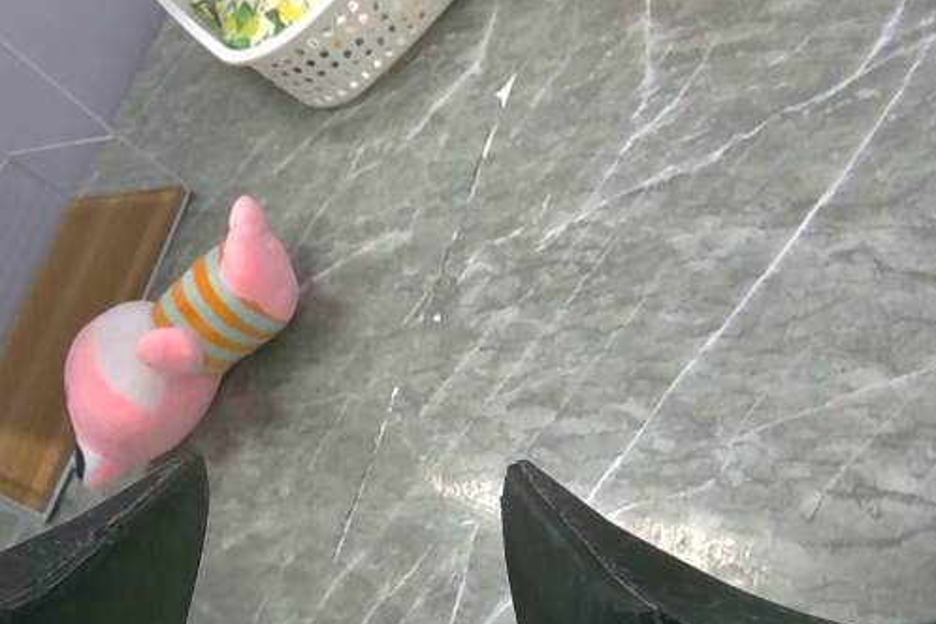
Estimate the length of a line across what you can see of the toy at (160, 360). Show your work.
Physical span ≈ 17.1 cm
Edges: (76, 431), (287, 256)
Span in pixels = √((287 − 76)² + (431 − 256)²) = 274 px
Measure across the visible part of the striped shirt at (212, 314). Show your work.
Physical span ≈ 6.1 cm
Edges: (183, 278), (246, 356)
Span in pixels = √((246 − 183)² + (356 − 278)²) = 100 px
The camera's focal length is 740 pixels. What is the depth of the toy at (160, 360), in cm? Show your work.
Depth = focal length × physical span ÷ span in pixels = 740 × 17.1 ÷ 274 = 46.2 cm
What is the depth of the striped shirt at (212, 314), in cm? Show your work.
Depth = focal length × physical span ÷ span in pixels = 740 × 6.1 ÷ 100 = 45.1 cm
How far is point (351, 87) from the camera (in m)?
0.536
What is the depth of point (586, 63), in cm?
43.8
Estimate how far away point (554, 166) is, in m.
0.421
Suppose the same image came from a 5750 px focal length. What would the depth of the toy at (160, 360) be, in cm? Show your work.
Depth = focal length × physical span ÷ span in pixels = 5750 × 17.1 ÷ 274 = 358.9 cm
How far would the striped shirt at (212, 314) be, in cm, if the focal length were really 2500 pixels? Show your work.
Depth = focal length × physical span ÷ span in pixels = 2500 × 6.1 ÷ 100 = 152.5 cm
